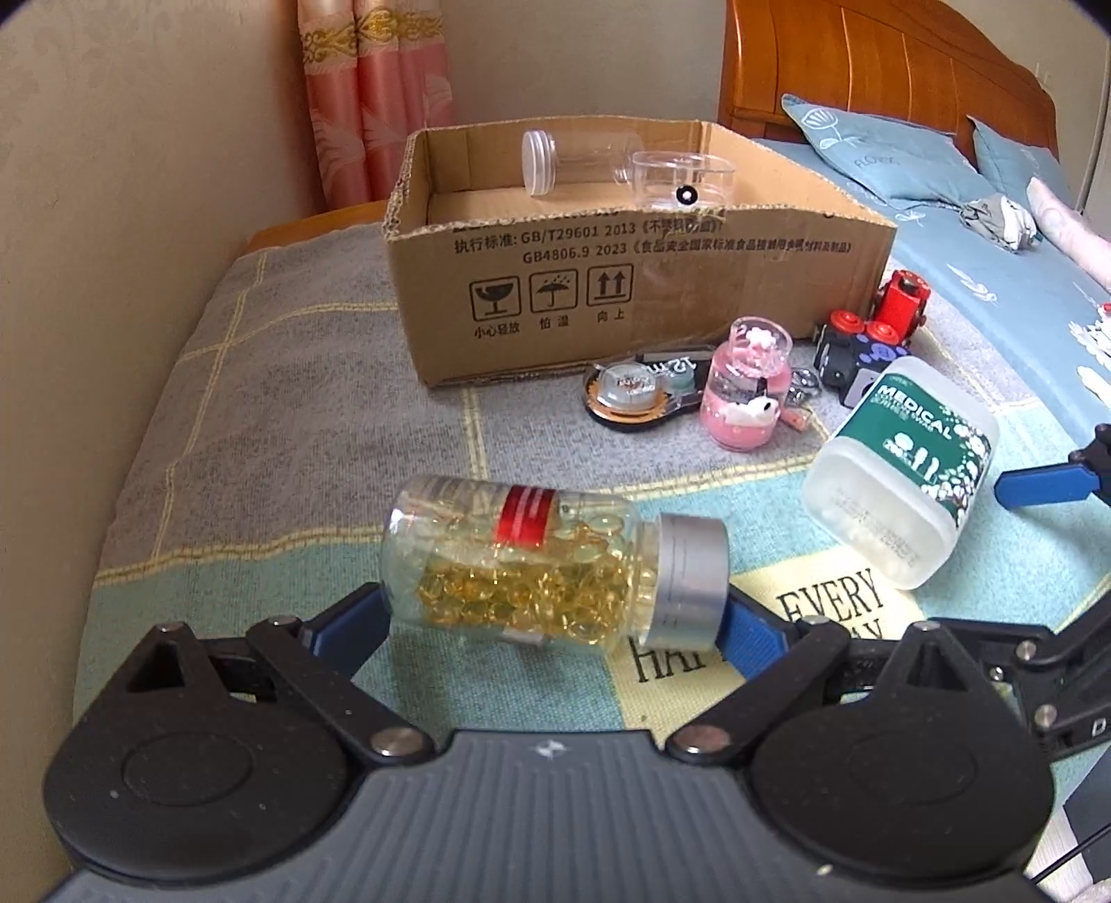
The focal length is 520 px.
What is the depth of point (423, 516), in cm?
12.5
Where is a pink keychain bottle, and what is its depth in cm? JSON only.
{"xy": [750, 371], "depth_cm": 18.3}
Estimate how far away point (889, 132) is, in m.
0.938
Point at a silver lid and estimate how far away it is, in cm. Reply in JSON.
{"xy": [692, 587], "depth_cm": 12.3}
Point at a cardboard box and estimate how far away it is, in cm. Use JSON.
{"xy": [507, 280], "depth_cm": 19.7}
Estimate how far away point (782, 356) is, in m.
0.177
